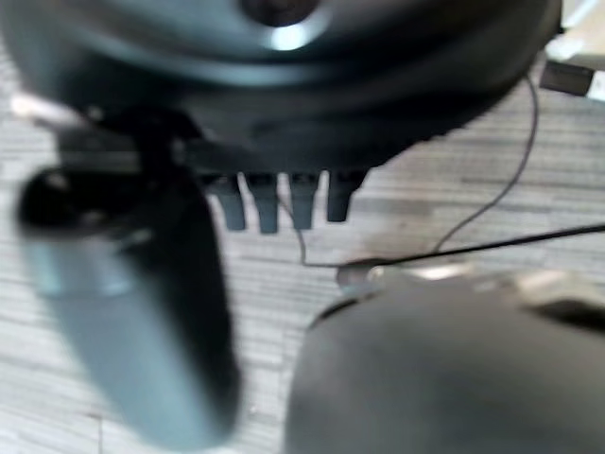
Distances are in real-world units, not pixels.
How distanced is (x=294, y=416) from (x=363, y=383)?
0.141 feet

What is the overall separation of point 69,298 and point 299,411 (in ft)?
0.42

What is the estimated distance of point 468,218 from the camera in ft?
1.85

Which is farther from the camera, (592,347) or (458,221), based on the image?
(458,221)

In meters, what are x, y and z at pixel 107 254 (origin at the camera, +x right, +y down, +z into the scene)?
(-0.043, 0.004, 0.063)

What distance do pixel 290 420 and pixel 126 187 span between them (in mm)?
147

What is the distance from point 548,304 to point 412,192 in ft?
1.52

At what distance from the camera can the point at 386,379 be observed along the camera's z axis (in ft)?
0.46

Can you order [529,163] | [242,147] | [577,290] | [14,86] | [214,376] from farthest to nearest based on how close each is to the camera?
[14,86] → [529,163] → [577,290] → [214,376] → [242,147]

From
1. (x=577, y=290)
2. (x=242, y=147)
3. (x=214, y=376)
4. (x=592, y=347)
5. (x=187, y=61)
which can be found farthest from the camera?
(x=577, y=290)

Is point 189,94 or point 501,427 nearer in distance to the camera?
point 189,94

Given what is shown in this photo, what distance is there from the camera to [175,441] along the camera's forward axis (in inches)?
3.76

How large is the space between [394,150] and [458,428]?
4.28 inches

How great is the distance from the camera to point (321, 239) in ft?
2.04

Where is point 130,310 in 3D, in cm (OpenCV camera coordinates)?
(-4.2, 1.8, 7.0)

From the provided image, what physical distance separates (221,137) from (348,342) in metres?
0.14

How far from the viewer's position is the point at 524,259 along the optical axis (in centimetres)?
55.6

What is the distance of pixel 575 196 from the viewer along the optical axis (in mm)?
530

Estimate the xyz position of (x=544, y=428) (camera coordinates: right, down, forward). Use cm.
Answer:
(8.5, 6.7, 9.8)

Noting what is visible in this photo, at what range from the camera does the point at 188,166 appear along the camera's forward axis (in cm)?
6.6

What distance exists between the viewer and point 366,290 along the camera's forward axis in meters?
0.22

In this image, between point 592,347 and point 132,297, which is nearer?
point 132,297

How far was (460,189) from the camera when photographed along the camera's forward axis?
1.860 ft
